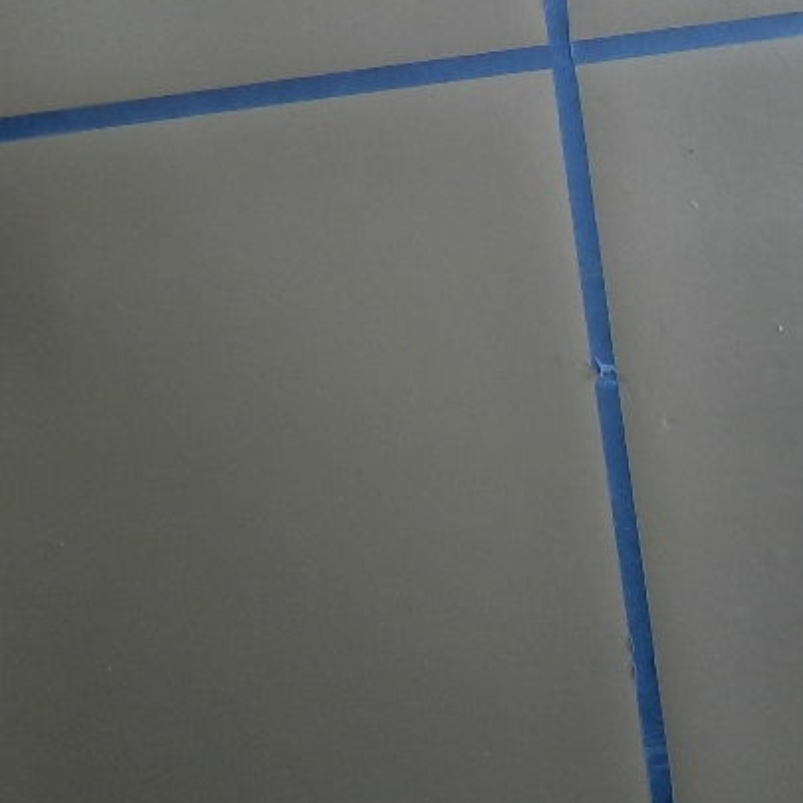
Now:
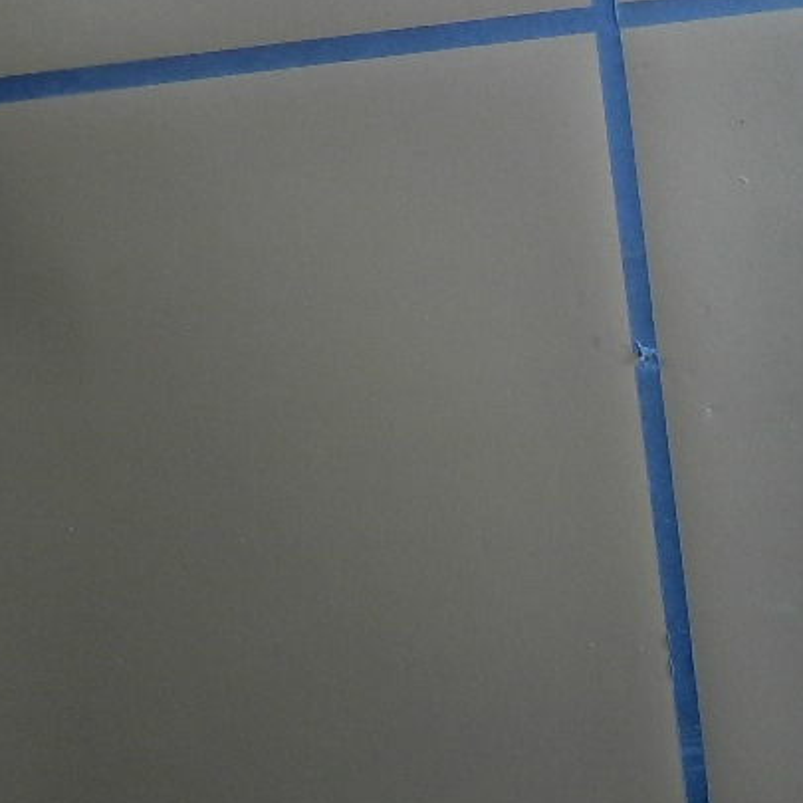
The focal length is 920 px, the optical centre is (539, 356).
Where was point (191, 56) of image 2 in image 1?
[173, 96]
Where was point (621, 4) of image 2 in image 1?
[576, 42]
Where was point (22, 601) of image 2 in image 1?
[15, 613]
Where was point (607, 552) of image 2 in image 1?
[571, 559]
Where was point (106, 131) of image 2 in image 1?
[93, 168]
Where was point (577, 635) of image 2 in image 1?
[544, 639]
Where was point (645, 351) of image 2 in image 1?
[604, 368]
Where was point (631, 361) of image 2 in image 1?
[591, 378]
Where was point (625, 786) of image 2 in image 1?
[592, 784]
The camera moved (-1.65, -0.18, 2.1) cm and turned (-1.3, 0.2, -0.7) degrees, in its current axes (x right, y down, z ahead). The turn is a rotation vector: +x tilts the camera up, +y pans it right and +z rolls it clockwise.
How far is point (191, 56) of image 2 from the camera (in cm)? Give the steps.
Match in image 1: (173, 96)
Lens distortion: small
With the camera's turn undone = (173, 96) rotated by (1.3, -0.2, 0.7) degrees = (170, 68)
Parallax in x = 170 − 191 = -21 px
Pixels from centre = 170 − 539 = -369 px
Depth = (focal length × move right − pixels from centre × move ahead) ÷ parallax = (920 × (-1.65) − (-369) × 2.1) ÷ (-21) = (-1518 − (-774.9)) ÷ (-21) = -743.1 ÷ (-21) = 35.4 cm
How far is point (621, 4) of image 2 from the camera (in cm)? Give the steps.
Match in image 1: (576, 42)
Lens distortion: small
With the camera's turn undone = (576, 42) rotated by (1.3, -0.2, 0.7) degrees = (577, 19)
Parallax in x = 577 − 621 = -44 px
Pixels from centre = 577 − 539 = 38 px
Depth = (focal length × move right − pixels from centre × move ahead) ÷ parallax = (920 × (-1.65) − 38 × 2.1) ÷ (-44) = (-1518 − 79.8) ÷ (-44) = -1597.8 ÷ (-44) = 36.3 cm
